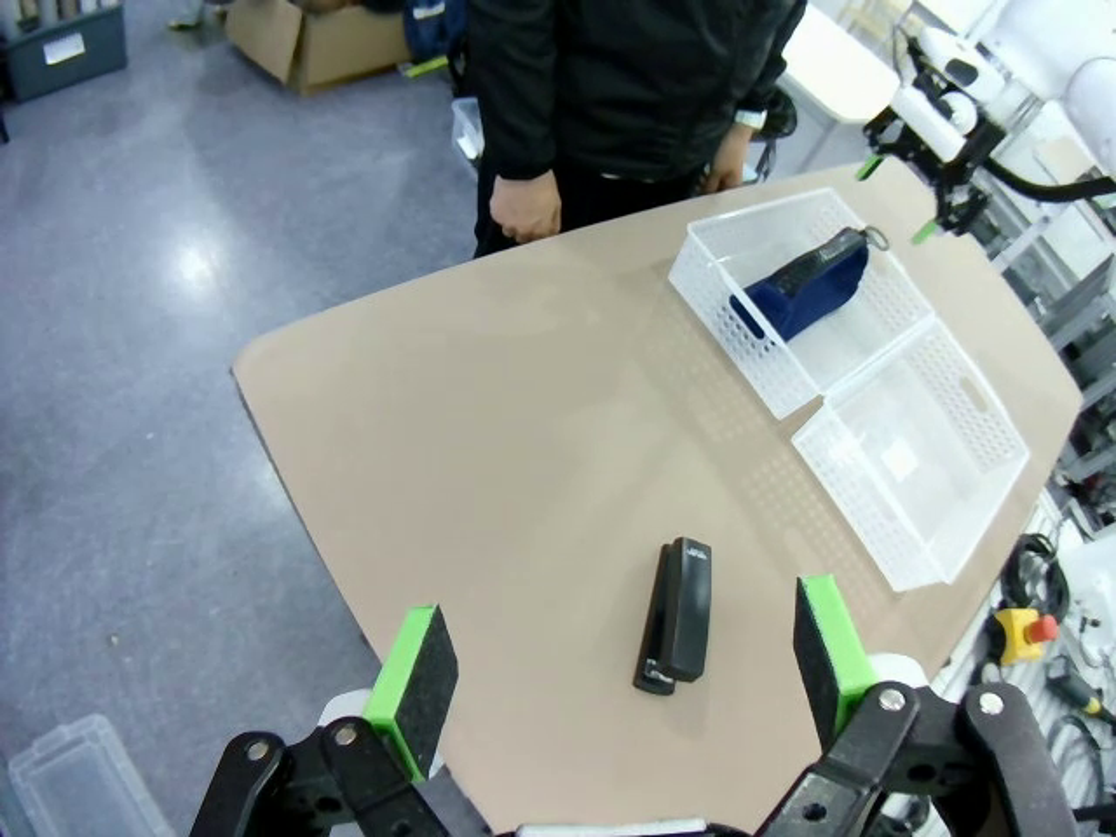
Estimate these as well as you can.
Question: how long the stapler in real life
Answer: 4.8 in.

